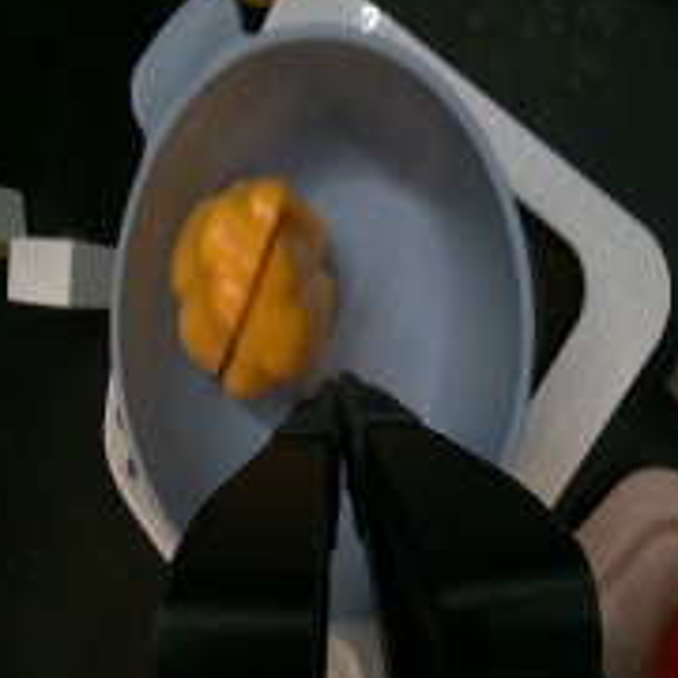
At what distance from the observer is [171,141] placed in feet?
0.548

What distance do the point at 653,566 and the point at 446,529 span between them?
0.158 m

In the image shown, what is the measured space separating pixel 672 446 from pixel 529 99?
0.103 metres

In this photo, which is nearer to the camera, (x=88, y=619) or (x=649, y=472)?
(x=649, y=472)

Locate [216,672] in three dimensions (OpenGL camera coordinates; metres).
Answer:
(-0.015, -0.030, -0.069)

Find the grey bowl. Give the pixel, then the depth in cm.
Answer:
[431,273], 18.8 cm

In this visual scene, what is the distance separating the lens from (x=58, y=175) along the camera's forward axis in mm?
291

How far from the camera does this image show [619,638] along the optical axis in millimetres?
207

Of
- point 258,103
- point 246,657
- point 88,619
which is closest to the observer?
point 246,657

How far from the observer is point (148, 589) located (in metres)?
0.269

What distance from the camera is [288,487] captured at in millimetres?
93

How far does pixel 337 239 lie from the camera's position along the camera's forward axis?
0.648 feet

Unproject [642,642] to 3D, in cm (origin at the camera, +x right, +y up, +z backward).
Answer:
(10.3, -7.7, -20.4)

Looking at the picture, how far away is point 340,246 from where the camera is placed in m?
0.197

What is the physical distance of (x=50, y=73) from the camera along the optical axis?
295mm

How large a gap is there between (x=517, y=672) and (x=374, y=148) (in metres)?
0.132

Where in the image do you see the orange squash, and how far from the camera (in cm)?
(242, 273), 15.0 cm

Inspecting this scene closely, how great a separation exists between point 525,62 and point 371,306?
3.60 inches

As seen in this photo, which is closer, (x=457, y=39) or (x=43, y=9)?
(x=457, y=39)
